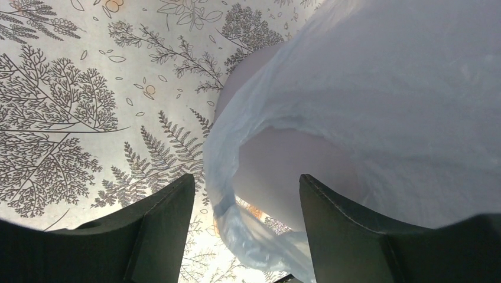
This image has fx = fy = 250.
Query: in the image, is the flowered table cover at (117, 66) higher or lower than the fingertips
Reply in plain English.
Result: In the image, the flowered table cover at (117, 66) appears higher than the fingertips.
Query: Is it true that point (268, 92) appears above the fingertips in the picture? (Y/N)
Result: Y.
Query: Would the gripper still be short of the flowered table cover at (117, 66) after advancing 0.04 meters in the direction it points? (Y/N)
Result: Y
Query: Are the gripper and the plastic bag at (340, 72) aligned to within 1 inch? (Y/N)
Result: N
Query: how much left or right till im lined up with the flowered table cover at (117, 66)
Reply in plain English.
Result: Laterally, the flowered table cover at (117, 66) lies away from the gripper tips by 9.7 centimeters to the left.
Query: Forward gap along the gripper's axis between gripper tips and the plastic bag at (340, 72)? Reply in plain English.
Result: The plastic bag at (340, 72) lies ahead of the gripper tips, along the gripper axis, by 5.6 centimeters.
